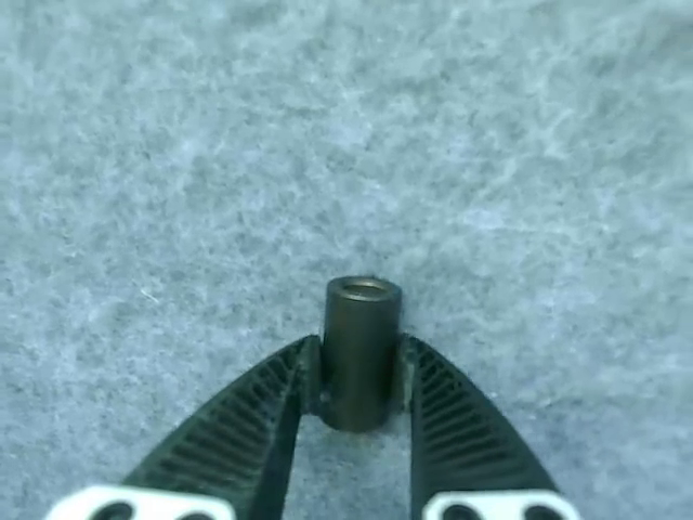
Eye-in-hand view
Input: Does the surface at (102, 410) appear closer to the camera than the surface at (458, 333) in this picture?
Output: no
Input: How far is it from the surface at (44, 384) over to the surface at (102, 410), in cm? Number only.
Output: 2.3
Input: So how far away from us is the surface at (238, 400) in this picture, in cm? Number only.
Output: 9.9
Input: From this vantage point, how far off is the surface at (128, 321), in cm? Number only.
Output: 14.5
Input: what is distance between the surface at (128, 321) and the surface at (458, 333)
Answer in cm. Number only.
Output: 9.6
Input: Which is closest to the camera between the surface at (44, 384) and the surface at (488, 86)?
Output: surface at (488, 86)
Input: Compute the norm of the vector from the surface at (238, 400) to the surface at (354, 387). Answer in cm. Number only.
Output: 2.7
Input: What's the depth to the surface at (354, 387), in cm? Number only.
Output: 11.3
